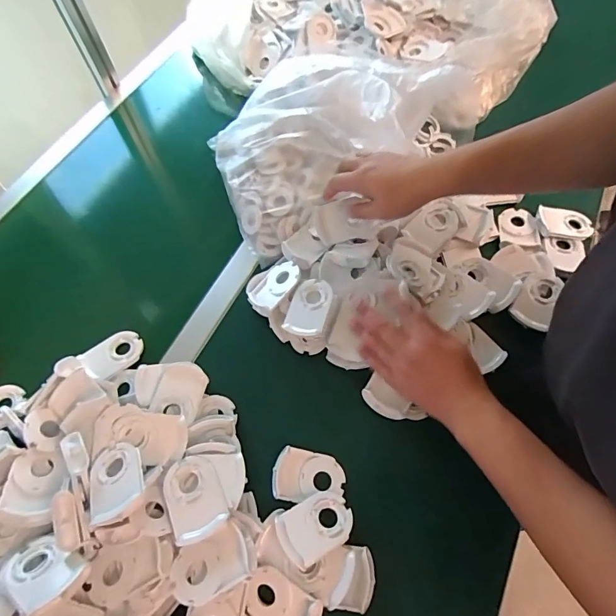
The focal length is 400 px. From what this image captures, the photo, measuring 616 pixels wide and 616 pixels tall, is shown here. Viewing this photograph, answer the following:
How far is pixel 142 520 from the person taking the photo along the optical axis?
0.418m

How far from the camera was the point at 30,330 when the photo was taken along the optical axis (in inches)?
48.85

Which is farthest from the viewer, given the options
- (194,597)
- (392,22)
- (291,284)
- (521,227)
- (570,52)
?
(570,52)

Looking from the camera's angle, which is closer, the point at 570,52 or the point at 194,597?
the point at 194,597

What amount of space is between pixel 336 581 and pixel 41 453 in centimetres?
35.7

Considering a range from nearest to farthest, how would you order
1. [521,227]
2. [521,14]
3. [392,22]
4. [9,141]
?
[521,227], [521,14], [392,22], [9,141]

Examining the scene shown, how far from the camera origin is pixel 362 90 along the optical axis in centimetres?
60.5

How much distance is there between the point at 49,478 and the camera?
45.1cm

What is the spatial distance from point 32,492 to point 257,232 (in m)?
0.433

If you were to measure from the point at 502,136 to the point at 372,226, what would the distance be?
19.8 cm

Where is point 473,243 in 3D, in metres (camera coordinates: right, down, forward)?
(0.244, -0.095, 0.596)

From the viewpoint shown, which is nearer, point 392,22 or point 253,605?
point 253,605

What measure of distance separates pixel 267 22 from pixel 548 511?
96.4 cm

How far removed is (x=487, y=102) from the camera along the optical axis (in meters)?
0.722

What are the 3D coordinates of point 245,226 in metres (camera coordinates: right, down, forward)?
(-0.101, -0.131, 0.648)

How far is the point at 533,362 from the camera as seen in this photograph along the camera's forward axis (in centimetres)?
50.7

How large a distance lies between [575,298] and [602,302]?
6.8 centimetres

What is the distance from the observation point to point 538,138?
42.0 cm

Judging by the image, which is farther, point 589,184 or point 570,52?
point 570,52

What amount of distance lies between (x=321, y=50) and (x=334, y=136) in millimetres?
263

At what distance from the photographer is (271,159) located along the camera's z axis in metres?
0.649

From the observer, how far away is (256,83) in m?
0.781

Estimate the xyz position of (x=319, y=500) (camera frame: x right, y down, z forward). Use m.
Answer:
(0.013, 0.220, 0.461)
